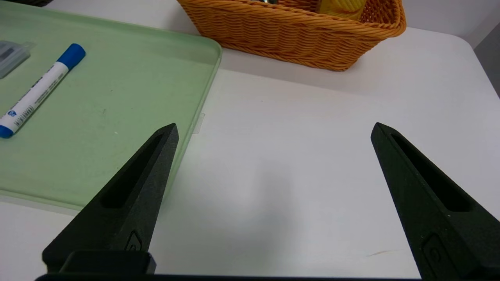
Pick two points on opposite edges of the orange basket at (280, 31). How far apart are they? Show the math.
Actual size ≈ 25.2 cm
Edges: (202, 35), (398, 35)
Size in the image = 398 − 202 = 196 px
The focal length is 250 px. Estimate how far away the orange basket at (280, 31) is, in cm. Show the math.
Distance from the camera = focal length × actual size / size in the image = 250 × 25.2 / 196 = 32.1 cm
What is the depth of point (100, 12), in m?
0.401
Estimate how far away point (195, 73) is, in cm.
33.6
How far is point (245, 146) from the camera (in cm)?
27.9
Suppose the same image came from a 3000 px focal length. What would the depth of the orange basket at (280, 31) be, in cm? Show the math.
Distance from the camera = focal length × actual size / size in the image = 3000 × 25.2 / 196 = 385.7 cm
